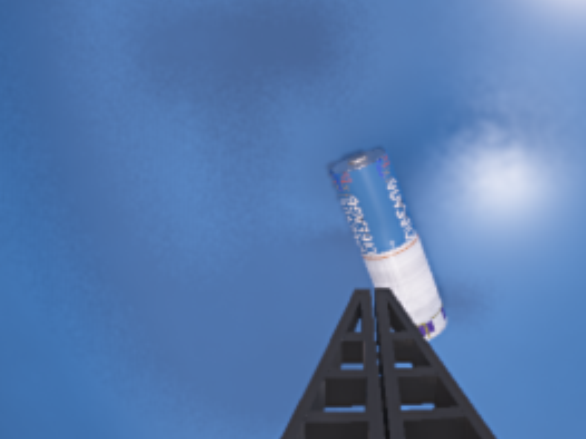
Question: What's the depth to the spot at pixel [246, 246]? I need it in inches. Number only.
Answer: 9.2

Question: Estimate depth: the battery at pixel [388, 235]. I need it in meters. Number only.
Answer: 0.196

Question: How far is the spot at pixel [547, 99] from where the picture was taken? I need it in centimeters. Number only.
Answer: 18.5

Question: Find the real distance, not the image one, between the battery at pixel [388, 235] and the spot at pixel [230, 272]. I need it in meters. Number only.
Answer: 0.075

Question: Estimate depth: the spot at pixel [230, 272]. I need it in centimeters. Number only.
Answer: 24.0

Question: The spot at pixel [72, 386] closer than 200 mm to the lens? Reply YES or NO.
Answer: NO

